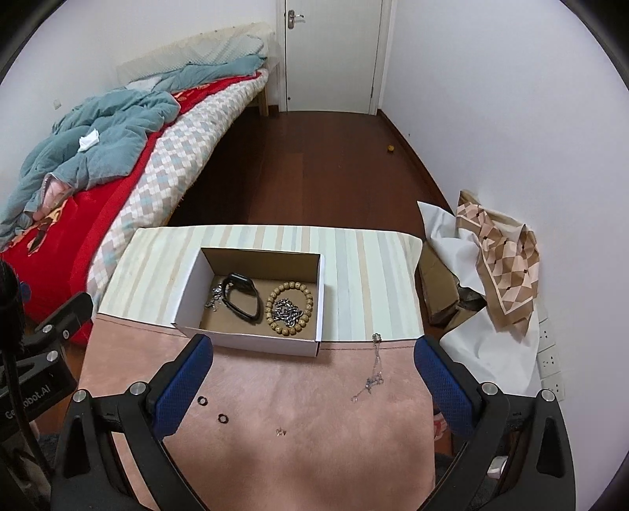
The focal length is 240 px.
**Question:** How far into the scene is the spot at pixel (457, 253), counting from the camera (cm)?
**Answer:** 69.6

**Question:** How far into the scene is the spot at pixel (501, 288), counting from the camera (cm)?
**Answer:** 58.1

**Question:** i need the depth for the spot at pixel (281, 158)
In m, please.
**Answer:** 1.422

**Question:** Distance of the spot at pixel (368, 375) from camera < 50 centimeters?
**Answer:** yes

